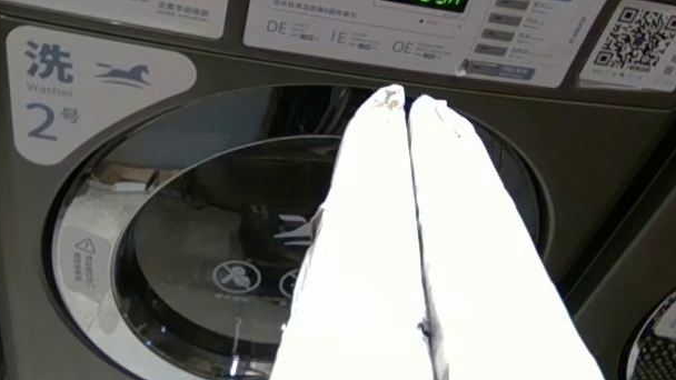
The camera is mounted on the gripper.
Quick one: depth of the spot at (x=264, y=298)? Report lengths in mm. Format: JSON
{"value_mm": 848}
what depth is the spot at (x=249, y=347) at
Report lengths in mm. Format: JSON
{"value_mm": 918}
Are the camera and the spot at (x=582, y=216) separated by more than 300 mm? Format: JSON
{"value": true}
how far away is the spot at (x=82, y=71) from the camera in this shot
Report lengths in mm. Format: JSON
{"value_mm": 590}
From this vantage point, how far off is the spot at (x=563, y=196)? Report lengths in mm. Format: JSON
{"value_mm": 766}
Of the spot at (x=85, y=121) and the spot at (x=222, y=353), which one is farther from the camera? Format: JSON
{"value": "spot at (x=222, y=353)"}
